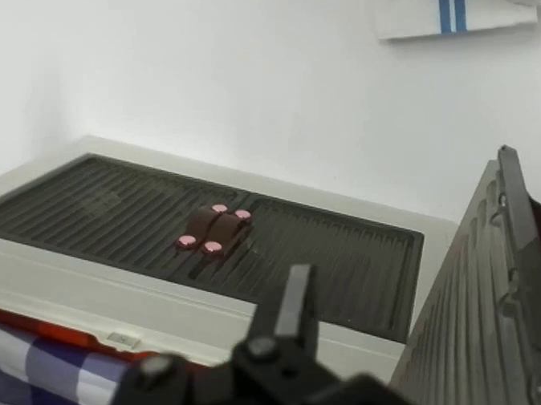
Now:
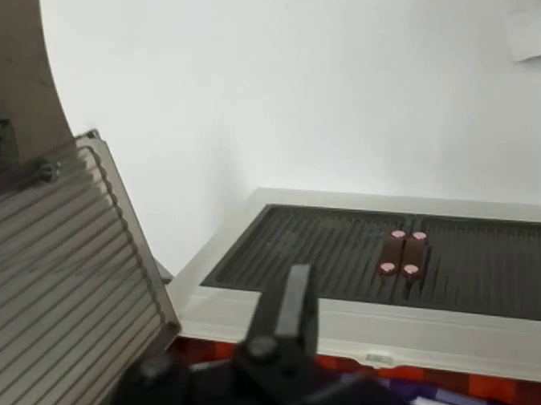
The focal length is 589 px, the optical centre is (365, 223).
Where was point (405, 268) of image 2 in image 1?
[207, 244]
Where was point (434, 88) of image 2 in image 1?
[293, 56]
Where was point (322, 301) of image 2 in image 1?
[86, 264]
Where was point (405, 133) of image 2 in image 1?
[257, 101]
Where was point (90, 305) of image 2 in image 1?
out of view
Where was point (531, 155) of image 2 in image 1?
[388, 149]
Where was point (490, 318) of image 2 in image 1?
hidden
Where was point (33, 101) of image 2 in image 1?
out of view
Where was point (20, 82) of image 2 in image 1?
out of view
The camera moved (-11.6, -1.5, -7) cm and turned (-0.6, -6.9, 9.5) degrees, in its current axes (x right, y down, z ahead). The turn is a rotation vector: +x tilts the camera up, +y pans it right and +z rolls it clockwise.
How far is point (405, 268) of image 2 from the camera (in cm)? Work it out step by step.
Same point in image 1: (207, 244)
Lens distortion: small
Corrected for the turn = (207, 244) rotated by (0.6, 6.9, -9.5) degrees = (286, 257)
Shift in x = 286 − 405 = -119 px
Pixels from centre = 286 − 365 = -79 px
Depth = (focal length × move right − pixels from centre × move ahead) ÷ shift = (589 × (-11.6) − (-79) × (-7)) ÷ (-119) = (-6832.4 − 553) ÷ (-119) = -7385.4 ÷ (-119) = 62.1 cm
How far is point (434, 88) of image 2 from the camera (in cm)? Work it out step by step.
Same point in image 1: (293, 56)
Lens distortion: small
Corrected for the turn = (293, 56) rotated by (0.6, 6.9, -9.5) degrees = (337, 59)
Shift in x = 337 − 434 = -97 px
Pixels from centre = 337 − 365 = -28 px
Depth = (focal length × move right − pixels from centre × move ahead) ÷ shift = (589 × (-11.6) − (-28) × (-7)) ÷ (-97) = (-6832.4 − 196) ÷ (-97) = -7028.4 ÷ (-97) = 72.5 cm
